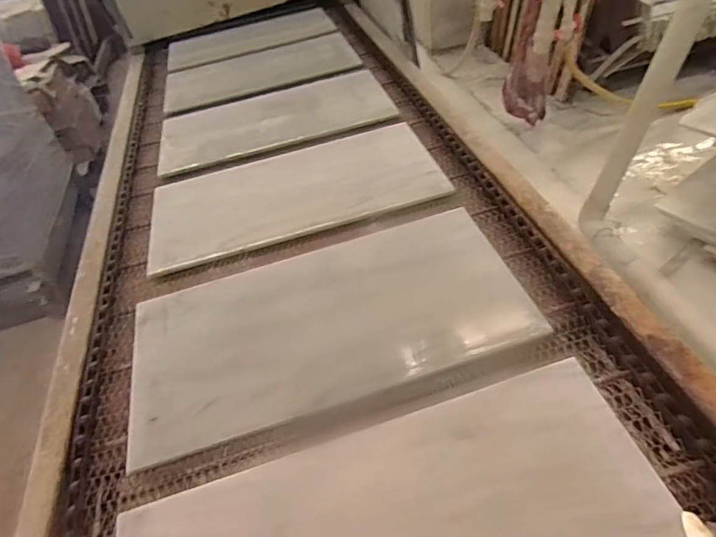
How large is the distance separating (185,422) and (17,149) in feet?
4.921

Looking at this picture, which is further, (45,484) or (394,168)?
(394,168)

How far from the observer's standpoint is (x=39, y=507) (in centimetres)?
60.4

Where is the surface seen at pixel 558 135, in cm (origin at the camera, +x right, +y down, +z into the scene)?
(88.1, -58.4, 210.1)

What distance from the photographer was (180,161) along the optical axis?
3.722ft

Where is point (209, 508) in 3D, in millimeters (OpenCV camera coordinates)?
(-181, 292, 581)

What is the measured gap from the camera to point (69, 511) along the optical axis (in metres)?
0.592

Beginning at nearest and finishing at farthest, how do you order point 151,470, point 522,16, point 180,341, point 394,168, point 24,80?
point 151,470
point 180,341
point 394,168
point 24,80
point 522,16

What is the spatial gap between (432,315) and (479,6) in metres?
1.986

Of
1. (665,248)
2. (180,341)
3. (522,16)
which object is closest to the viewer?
(180,341)

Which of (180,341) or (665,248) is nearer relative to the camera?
(180,341)

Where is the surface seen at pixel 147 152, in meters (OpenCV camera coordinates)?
(-0.526, -0.290, 1.198)

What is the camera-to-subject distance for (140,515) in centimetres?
57.1

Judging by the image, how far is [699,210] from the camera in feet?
4.864

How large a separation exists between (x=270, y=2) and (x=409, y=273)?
1322 mm

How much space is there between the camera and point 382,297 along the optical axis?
79.1cm

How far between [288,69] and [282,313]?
0.925 metres

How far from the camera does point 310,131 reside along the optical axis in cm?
113.9

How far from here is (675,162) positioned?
1871mm

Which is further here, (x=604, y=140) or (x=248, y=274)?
(x=604, y=140)

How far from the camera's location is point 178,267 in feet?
2.861

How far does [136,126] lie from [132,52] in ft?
1.898

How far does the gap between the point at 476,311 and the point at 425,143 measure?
0.450 metres
